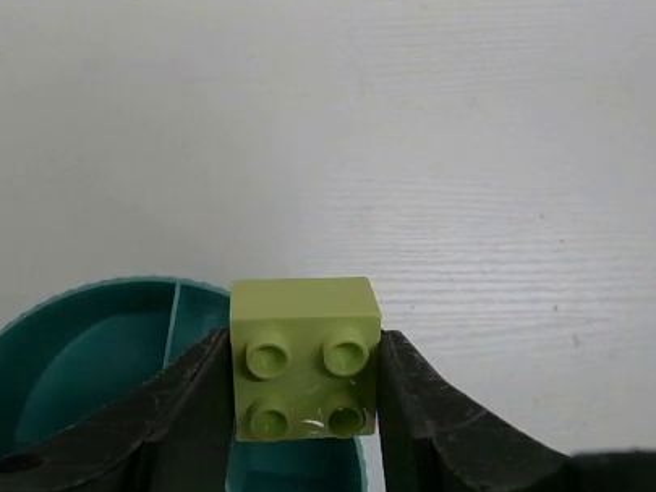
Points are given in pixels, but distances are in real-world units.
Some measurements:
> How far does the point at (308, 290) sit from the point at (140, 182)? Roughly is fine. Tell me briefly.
It's about 0.20 m.
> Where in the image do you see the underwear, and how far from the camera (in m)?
I can't find the underwear in this picture.
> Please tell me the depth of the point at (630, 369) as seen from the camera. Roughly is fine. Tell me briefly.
Approximately 0.32 m.
